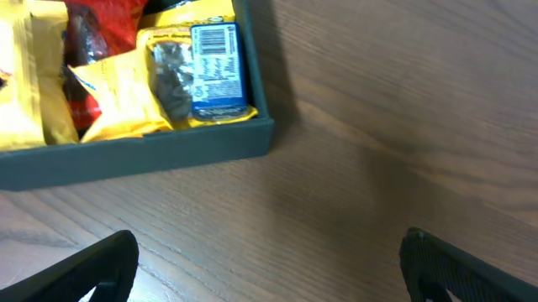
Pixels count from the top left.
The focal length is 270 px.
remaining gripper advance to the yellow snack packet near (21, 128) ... 8.5 cm.
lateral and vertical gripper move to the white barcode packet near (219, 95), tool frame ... 3.4 cm to the left; 2.6 cm up.
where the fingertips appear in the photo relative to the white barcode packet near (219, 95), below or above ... Below.
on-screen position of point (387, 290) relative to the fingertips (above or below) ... Below.
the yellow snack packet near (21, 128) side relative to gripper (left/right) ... Left.
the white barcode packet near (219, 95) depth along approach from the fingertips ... 11.9 cm.
